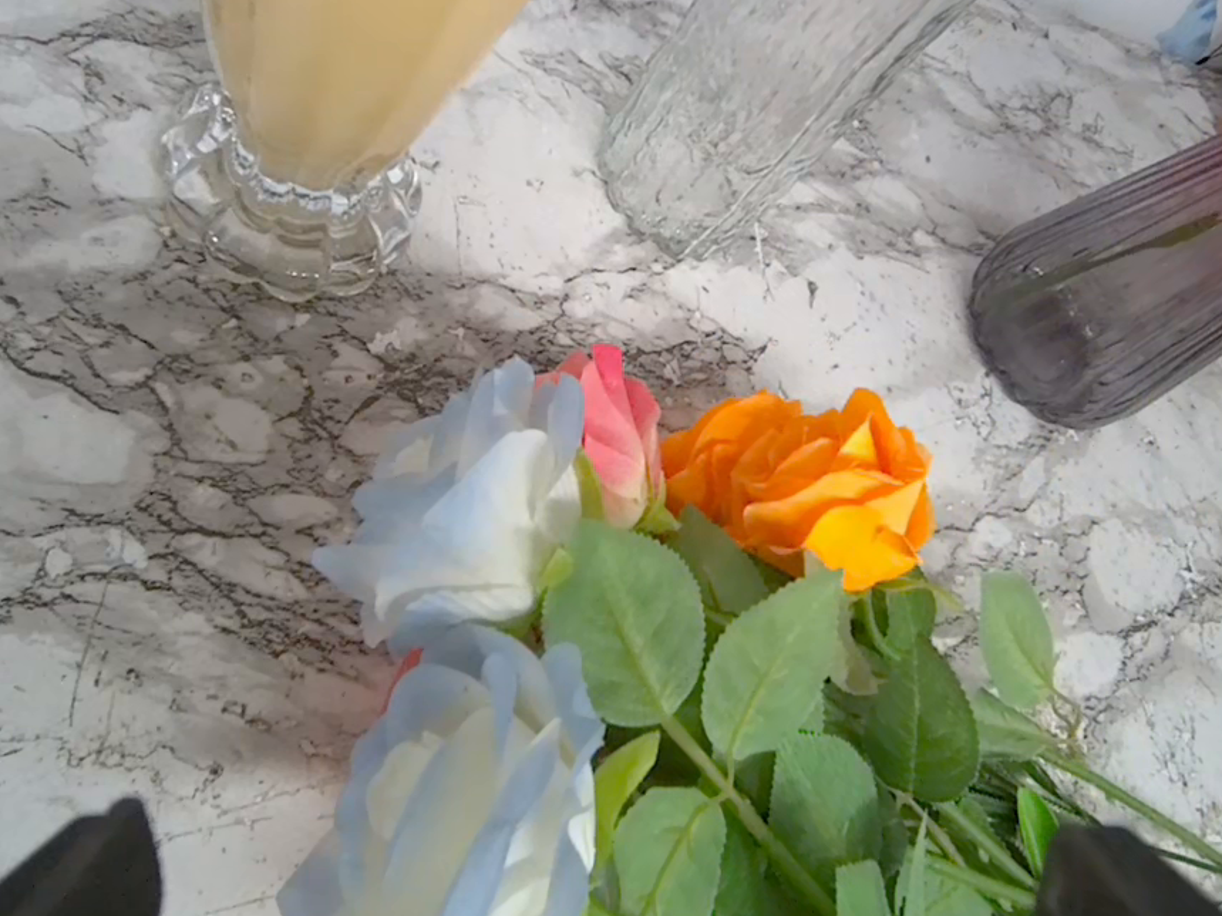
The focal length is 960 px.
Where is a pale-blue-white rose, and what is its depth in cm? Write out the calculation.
Position in the image: (434, 896)
Edge pixels: (345, 792), (581, 914)
Size in pixels = √((581 − 345)² + (914 − 792)²) = 266 px
Real size ≈ 5.2 cm
Distance from the camera = focal length × real size ÷ size in pixels = 960 × 5.2 ÷ 266 = 18.8 cm
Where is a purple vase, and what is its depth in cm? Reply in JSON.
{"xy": [1127, 286], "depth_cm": 41.3}
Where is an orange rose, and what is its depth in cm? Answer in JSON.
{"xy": [804, 481], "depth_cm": 28.7}
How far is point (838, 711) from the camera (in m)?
0.291
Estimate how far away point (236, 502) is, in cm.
29.6
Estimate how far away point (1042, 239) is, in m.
0.450
